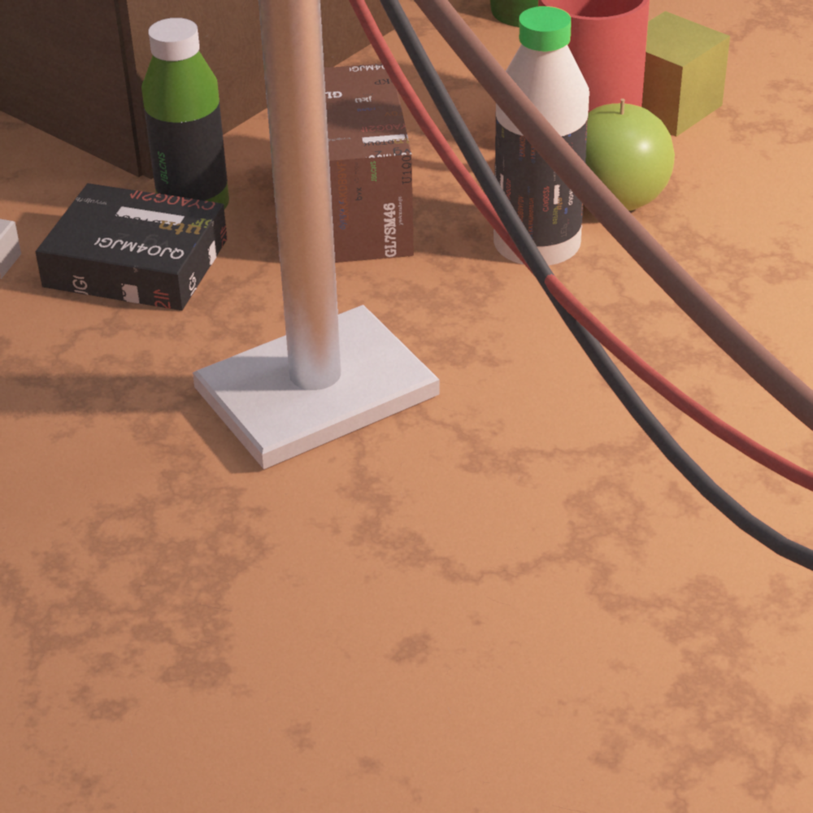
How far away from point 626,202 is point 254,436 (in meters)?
0.309

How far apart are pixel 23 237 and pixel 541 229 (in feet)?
1.102

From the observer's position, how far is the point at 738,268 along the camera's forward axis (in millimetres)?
1098

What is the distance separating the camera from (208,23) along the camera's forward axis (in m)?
1.169

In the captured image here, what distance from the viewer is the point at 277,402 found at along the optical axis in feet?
3.234

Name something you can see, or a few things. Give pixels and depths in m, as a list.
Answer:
- box [132,246]: 1.078 m

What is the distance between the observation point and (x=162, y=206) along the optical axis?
1.111 meters

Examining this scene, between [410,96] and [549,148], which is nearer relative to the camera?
[549,148]

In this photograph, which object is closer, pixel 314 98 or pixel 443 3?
pixel 443 3

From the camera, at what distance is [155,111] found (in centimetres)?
109.9

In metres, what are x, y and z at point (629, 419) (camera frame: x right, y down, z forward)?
(0.126, 0.007, 0.992)

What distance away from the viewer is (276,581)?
902 mm

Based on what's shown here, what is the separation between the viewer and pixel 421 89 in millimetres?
1269

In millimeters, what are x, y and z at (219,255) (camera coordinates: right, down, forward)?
(-120, -96, 1119)

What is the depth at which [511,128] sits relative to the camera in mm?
1047

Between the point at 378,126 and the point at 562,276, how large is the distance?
0.148m

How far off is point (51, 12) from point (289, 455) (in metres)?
0.380

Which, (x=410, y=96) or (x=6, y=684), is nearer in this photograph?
(x=410, y=96)
